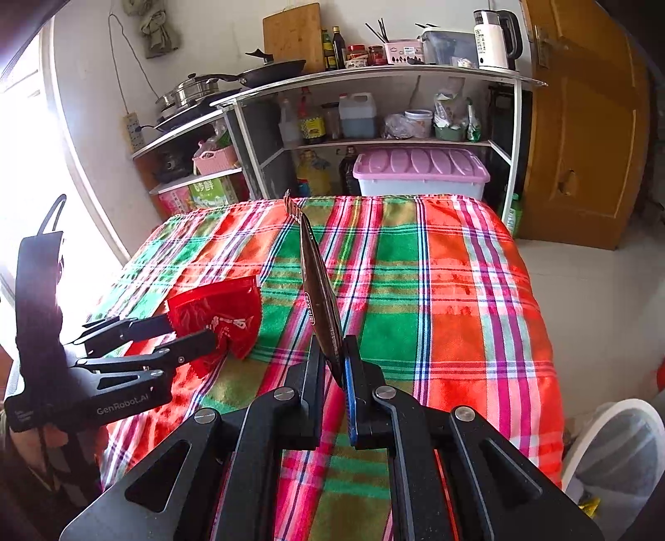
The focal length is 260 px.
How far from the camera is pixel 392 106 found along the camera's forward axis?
3.184 ft

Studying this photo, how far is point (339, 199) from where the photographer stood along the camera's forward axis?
0.336 m

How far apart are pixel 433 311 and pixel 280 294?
0.448 ft

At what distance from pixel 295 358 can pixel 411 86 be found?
1250mm

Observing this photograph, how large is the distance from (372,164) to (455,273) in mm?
844

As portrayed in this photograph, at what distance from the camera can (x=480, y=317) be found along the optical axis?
0.574 ft

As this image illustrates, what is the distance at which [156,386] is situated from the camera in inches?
4.06

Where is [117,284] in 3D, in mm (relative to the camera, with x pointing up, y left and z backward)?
(-6, 358, -320)

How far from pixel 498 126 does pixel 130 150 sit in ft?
5.756

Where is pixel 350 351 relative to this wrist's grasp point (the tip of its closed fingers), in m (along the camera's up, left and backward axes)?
(0.008, -0.007, 0.029)

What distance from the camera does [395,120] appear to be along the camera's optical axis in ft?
2.995

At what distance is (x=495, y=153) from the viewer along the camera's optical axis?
0.836m

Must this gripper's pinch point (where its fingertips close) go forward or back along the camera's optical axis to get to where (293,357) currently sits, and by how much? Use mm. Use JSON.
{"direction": "forward", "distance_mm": 57}

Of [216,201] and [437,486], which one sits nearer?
[437,486]

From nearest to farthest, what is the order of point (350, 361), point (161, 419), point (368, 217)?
point (350, 361), point (161, 419), point (368, 217)

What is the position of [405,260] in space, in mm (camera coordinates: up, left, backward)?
(19, -71, -239)

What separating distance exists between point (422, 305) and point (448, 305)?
2.2cm

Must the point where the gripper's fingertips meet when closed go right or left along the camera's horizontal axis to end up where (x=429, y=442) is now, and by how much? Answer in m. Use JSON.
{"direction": "right", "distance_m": 0.025}

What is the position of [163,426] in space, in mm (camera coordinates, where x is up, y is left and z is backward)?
(-118, 136, -149)

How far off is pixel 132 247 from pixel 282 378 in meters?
1.369

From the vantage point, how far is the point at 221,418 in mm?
66

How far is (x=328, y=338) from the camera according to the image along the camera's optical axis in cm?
9.9

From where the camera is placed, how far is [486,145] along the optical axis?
841 mm

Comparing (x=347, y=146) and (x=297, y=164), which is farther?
(x=297, y=164)

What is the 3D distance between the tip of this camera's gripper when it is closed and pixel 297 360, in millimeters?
64

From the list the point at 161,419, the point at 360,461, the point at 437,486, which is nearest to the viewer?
the point at 437,486

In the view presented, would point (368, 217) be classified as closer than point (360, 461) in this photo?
No
